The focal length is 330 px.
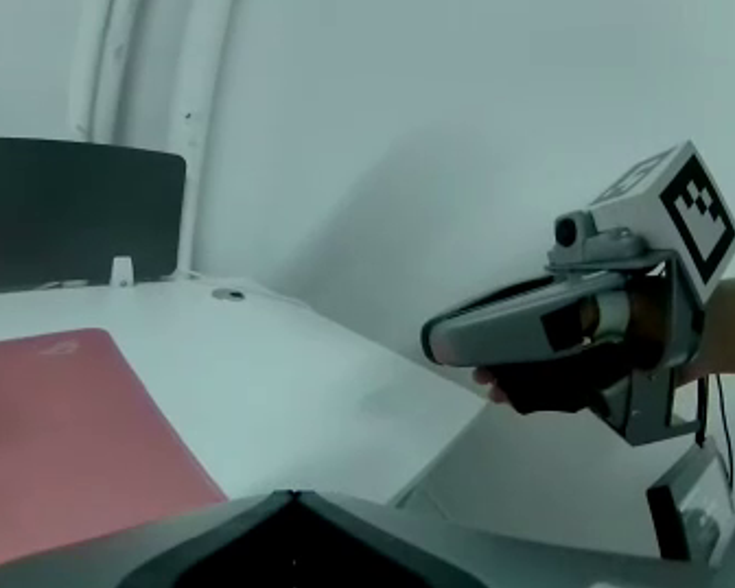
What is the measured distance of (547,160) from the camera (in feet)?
1.635

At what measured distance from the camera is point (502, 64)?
1.689ft

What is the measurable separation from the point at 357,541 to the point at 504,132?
60.4 centimetres

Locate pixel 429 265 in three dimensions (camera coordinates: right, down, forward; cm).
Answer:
(10.9, -5.0, 59.5)

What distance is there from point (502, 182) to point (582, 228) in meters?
0.366

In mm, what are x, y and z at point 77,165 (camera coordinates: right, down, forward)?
(-438, -226, 386)

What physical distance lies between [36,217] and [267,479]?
531mm

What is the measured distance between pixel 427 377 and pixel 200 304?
39.2 cm

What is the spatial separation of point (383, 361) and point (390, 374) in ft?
0.136

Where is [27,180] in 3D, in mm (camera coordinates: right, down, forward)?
(-490, -197, 327)

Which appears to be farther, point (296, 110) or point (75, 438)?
point (296, 110)

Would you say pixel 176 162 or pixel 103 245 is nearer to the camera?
pixel 103 245

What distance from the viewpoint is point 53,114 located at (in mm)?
396

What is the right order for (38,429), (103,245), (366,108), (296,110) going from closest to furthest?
1. (38,429)
2. (103,245)
3. (366,108)
4. (296,110)

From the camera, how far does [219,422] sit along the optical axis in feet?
0.848

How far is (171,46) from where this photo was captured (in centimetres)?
53.6

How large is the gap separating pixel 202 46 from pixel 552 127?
632mm

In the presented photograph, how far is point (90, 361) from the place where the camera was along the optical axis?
269mm

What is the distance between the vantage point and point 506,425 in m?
0.522

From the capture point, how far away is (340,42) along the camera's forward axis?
0.651m

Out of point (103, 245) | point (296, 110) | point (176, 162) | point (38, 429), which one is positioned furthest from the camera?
point (296, 110)

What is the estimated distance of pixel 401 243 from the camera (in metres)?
0.619
